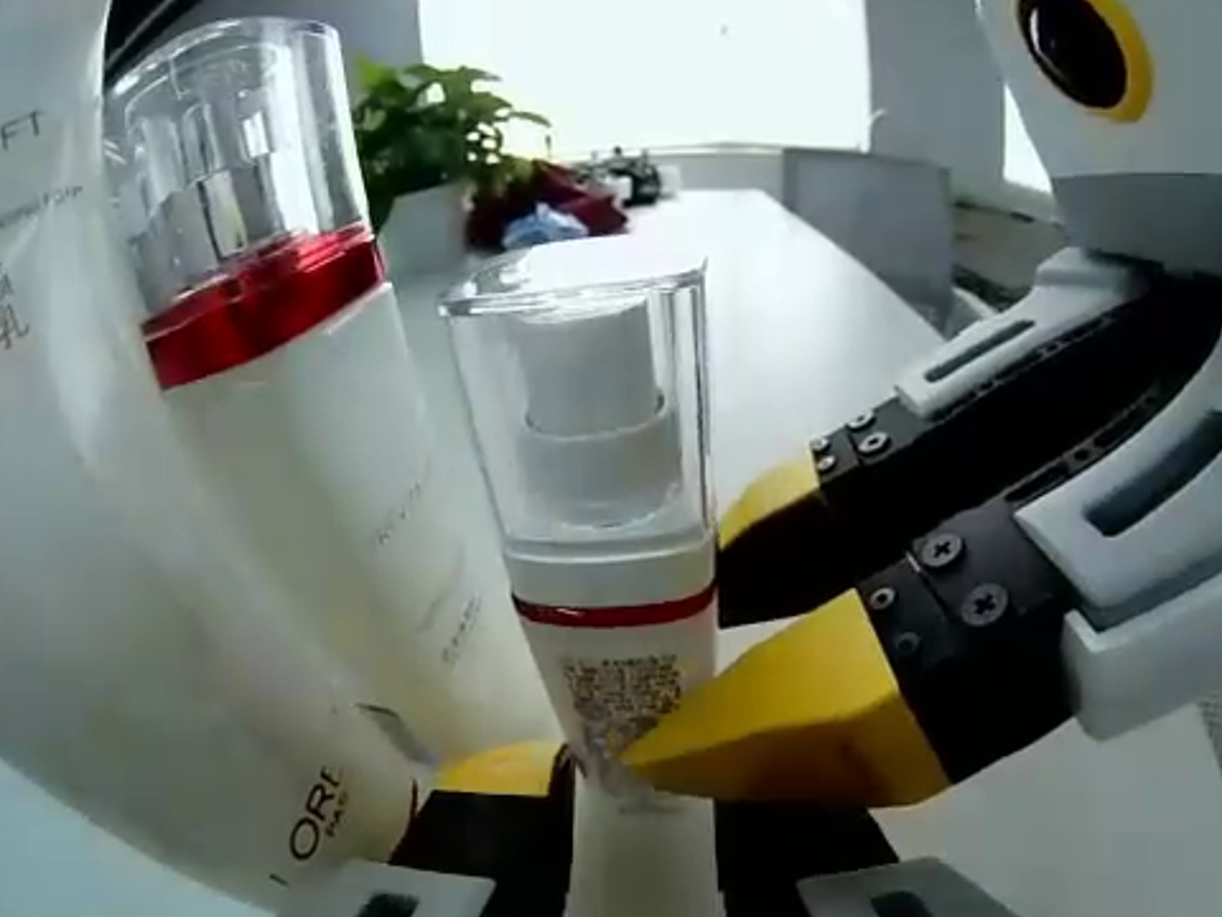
### Suppose I flip the picture like a mirror. Where does the small pump bottle @ (604, 536) land relative to the tall pump bottle @ (306, 434): right or left?
Left.

### Dragging a cursor across the photo from the left edge to the right edge, which would it pass first, the tall pump bottle @ (306, 434) or the small pump bottle @ (604, 536)?
The tall pump bottle.

